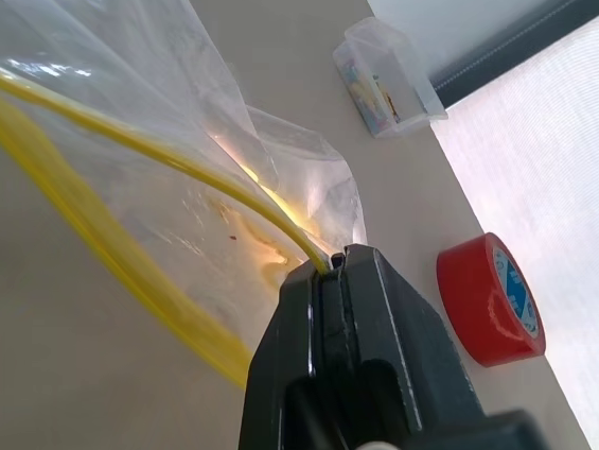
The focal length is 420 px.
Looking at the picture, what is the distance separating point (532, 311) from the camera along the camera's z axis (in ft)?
1.312

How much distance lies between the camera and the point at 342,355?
2.54 inches

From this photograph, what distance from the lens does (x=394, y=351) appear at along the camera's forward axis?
0.196 feet

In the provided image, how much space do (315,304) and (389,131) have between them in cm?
35.4

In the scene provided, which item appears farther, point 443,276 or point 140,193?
point 443,276

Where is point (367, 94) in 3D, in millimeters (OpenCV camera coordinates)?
(63, -121, 390)

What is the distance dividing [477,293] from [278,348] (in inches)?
12.94

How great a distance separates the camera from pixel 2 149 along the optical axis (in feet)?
0.349

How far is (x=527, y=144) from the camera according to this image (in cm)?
65.2

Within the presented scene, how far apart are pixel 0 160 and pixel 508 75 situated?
2.397ft

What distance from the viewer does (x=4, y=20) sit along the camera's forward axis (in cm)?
12.9

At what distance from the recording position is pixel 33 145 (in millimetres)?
111

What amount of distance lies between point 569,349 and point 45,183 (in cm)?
74.9

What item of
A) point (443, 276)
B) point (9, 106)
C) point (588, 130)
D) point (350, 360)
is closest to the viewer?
point (350, 360)

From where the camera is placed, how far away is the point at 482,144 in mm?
698

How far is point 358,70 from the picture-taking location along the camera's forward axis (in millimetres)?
388

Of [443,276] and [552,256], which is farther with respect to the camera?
[552,256]

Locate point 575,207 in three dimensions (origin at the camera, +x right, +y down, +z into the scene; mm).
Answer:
(417, -26, 629)

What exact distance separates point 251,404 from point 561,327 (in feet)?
2.385

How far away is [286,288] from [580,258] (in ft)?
2.281

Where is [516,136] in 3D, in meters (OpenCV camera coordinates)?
(0.347, -0.141, 0.666)

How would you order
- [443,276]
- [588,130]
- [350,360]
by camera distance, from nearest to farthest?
[350,360] < [443,276] < [588,130]

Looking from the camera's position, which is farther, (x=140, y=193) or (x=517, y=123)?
(x=517, y=123)
